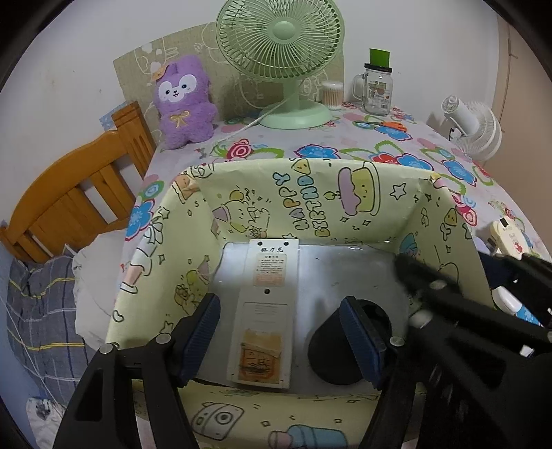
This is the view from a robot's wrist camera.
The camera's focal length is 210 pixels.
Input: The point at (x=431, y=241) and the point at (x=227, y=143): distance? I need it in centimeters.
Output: Approx. 38.1 cm.
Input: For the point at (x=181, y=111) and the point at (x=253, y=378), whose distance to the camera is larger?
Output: The point at (x=181, y=111).
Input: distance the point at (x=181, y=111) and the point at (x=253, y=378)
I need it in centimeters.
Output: Approx. 46.5 cm.
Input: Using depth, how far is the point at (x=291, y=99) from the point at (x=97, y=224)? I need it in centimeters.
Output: Approx. 71.1 cm.
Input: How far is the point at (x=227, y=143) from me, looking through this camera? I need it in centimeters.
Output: Approx. 37.9 cm.
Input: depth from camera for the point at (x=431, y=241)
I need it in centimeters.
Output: Approx. 12.8 cm.
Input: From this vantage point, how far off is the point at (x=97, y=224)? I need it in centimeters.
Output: Approx. 53.1 cm.
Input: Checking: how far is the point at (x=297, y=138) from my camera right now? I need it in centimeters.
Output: Approx. 36.3 cm.
